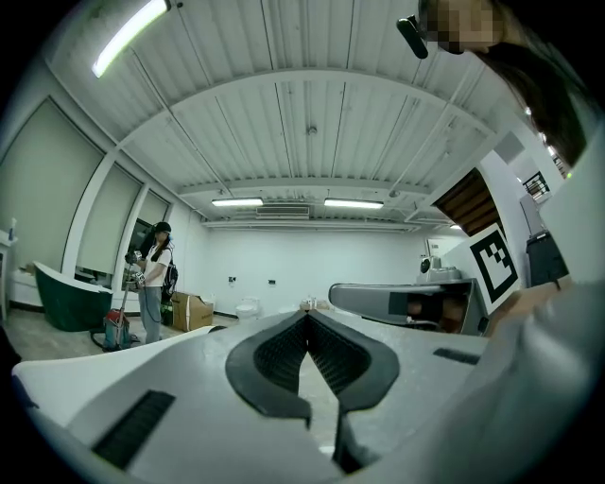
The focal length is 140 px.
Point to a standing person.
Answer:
(152, 275)

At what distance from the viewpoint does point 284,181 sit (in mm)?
2553

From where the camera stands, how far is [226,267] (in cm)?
374.2

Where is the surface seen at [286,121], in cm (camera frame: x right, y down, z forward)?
(-21.1, -154.9, 153.1)

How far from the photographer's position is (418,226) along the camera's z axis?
11.420 ft

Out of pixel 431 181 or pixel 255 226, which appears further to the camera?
pixel 255 226

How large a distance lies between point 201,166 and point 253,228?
219.6 cm

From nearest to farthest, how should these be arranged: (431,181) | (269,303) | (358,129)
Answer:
(358,129) → (431,181) → (269,303)

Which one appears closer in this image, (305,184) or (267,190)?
(305,184)

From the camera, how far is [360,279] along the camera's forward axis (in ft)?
11.809

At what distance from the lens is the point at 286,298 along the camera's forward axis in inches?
138.12

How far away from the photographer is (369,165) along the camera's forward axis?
2.182m

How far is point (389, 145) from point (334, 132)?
87.2 centimetres

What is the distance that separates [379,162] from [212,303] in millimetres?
4302

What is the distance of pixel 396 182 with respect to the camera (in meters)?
2.208

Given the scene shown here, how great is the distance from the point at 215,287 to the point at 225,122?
153.33 inches

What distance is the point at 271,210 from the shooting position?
3.358 m

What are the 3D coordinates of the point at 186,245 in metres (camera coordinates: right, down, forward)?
(-3.103, 0.123, 3.195)
